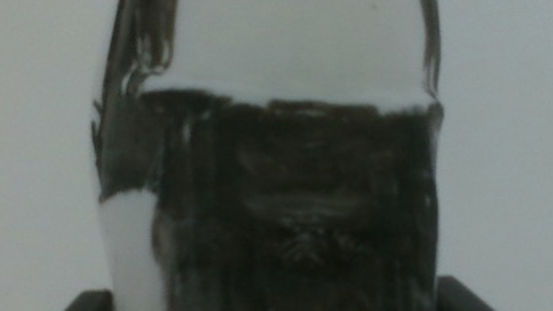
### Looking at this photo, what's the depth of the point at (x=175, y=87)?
9.0 cm

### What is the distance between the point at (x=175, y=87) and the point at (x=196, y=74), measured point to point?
0.3 cm

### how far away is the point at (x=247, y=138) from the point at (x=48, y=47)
20.9 cm

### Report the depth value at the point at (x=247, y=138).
8.6 cm

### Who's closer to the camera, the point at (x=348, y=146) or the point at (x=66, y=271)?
The point at (x=348, y=146)

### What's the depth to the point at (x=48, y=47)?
27.4 cm

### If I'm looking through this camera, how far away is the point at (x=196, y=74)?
9.0 cm

